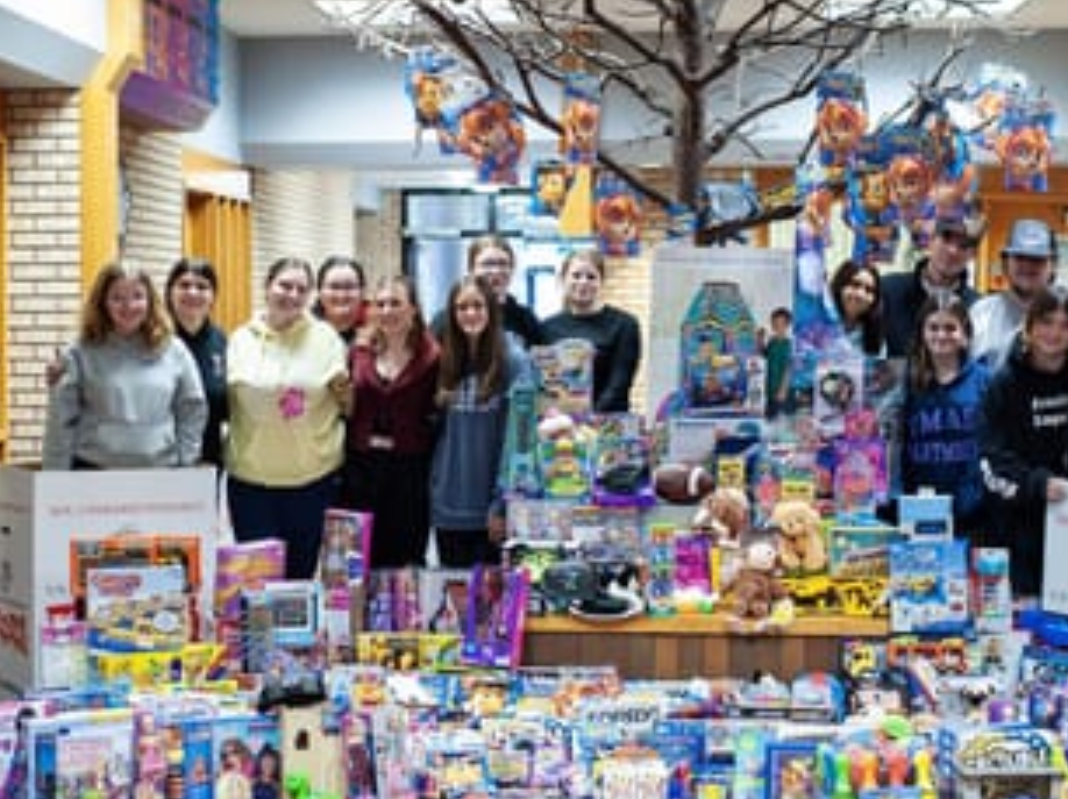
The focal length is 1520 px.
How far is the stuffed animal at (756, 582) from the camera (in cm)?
452.3
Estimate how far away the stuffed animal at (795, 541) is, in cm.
459.8
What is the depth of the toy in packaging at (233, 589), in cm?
468.8
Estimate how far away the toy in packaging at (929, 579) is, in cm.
446.5
